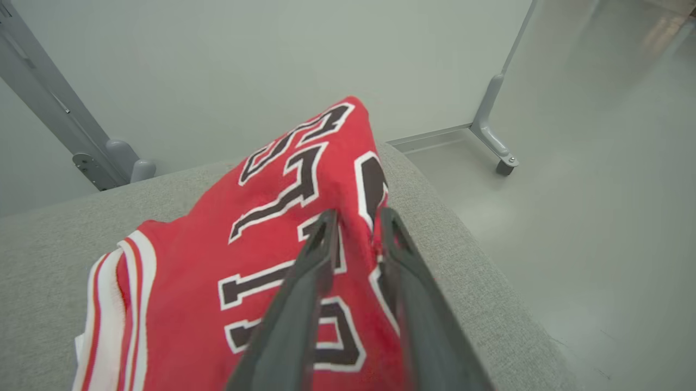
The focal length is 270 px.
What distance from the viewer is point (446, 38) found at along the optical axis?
63.8 cm

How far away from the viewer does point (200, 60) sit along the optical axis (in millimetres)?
483

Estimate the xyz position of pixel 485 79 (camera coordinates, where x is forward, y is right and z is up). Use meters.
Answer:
(0.803, 0.423, 0.349)

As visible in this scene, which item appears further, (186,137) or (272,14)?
(186,137)

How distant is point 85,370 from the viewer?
0.508 feet

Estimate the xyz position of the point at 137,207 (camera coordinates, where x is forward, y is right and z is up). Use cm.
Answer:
(27.1, -21.4, -1.3)

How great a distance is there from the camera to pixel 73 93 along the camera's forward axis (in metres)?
0.442

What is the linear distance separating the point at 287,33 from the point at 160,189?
0.381 meters

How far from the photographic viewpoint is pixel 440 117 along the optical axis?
846mm

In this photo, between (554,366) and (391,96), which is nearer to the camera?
(554,366)

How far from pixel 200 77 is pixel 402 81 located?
46.0cm

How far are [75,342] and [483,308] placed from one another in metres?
0.313

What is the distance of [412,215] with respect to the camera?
0.282m

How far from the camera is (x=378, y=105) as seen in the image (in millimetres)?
707

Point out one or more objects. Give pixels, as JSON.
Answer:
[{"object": "castor", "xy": [504, 167]}, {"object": "garment", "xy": [261, 228]}]

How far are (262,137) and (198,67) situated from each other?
0.647ft

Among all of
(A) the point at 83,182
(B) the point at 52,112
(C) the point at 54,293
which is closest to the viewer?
(C) the point at 54,293

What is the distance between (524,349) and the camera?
21.0 cm
